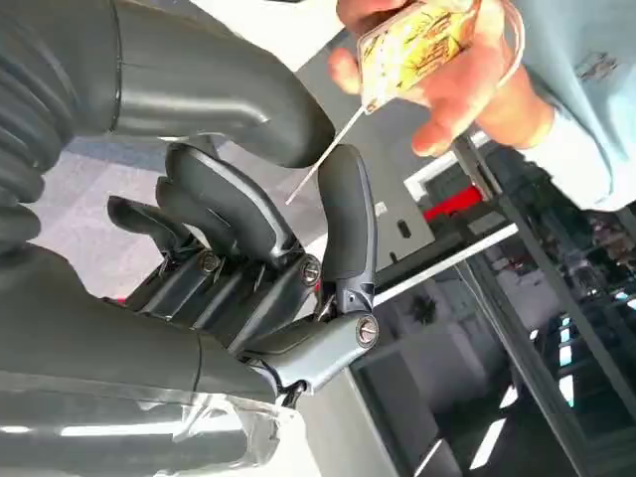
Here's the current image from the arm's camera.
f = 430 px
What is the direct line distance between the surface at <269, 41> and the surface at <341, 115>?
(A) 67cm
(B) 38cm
A
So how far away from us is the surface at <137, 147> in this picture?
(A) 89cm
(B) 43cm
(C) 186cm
C
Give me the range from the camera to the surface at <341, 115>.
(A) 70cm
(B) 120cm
B
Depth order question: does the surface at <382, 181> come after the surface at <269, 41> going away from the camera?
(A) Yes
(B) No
A
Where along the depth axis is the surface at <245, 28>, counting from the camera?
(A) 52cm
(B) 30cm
A
